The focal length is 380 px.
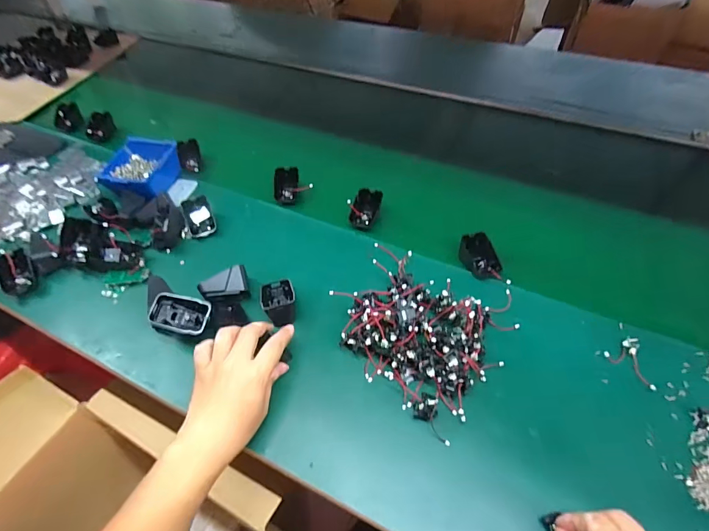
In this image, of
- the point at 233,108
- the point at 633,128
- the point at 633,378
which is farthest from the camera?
the point at 233,108

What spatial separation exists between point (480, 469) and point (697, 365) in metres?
0.302

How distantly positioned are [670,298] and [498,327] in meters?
0.547

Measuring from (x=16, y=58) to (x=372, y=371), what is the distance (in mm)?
1227

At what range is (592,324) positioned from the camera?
20.00 inches

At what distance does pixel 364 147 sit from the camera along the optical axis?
2.653ft

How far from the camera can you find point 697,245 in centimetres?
74.9

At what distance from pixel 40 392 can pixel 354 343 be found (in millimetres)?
566

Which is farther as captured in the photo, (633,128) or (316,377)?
(633,128)

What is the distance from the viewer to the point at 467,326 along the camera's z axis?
0.486m

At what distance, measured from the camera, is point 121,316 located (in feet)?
1.794

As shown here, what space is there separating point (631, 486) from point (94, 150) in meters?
1.018

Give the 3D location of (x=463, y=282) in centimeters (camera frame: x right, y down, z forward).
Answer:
(15.9, 2.5, 56.1)

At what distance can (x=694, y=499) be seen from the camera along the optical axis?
382 mm

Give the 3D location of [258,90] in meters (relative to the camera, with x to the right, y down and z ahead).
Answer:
(-0.278, -0.510, 1.115)

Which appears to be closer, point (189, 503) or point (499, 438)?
point (189, 503)

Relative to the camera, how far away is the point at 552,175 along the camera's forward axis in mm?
1019

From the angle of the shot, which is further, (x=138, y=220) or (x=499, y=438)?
(x=138, y=220)

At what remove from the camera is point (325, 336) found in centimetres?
51.3

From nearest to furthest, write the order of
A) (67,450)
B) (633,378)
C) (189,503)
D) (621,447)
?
1. (189,503)
2. (621,447)
3. (633,378)
4. (67,450)

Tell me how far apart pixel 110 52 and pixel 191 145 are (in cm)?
58.2

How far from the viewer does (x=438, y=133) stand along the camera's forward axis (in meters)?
1.149

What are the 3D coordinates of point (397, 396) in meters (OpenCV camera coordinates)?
(0.051, 0.156, 0.455)
